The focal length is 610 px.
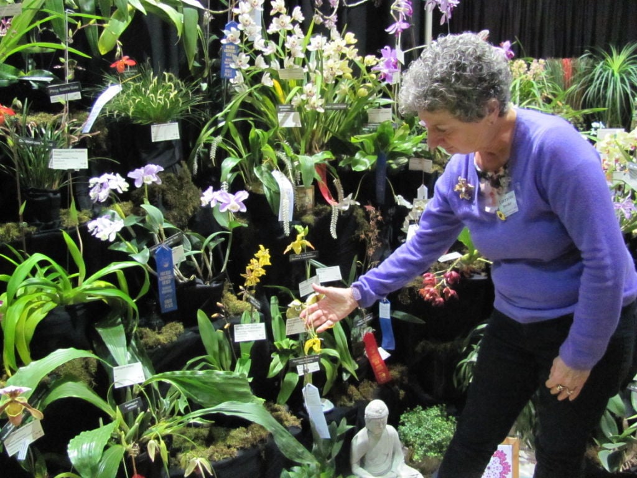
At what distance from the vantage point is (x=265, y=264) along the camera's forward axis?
2.09m

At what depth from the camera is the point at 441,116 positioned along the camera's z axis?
4.26 feet

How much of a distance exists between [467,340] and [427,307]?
0.21 metres

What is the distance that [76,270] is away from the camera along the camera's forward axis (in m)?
2.07

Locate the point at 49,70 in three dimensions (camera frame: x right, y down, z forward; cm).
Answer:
(-100, -62, 228)

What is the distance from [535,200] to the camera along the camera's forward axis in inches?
50.7

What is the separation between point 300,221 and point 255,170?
0.83ft

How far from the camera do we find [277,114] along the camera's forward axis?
7.94ft

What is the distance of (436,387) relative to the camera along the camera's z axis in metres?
2.60

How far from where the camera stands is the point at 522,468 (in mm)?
2383

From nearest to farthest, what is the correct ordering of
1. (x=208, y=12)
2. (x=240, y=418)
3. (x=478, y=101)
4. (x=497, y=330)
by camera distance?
(x=478, y=101) → (x=497, y=330) → (x=240, y=418) → (x=208, y=12)

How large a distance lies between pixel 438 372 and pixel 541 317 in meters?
1.23

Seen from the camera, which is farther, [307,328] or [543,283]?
[307,328]

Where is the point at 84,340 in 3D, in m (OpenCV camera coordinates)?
(-0.70, 0.30, 1.84)

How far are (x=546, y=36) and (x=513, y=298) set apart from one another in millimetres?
2500

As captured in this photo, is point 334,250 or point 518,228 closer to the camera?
point 518,228

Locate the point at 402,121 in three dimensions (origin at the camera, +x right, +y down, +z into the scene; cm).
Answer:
(37, -52, 273)

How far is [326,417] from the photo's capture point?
223cm

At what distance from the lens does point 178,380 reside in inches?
70.7

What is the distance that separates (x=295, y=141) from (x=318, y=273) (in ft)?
1.94

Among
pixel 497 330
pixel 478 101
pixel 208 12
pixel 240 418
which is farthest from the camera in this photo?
pixel 208 12

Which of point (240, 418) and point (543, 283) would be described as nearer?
point (543, 283)

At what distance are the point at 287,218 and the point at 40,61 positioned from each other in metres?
1.09
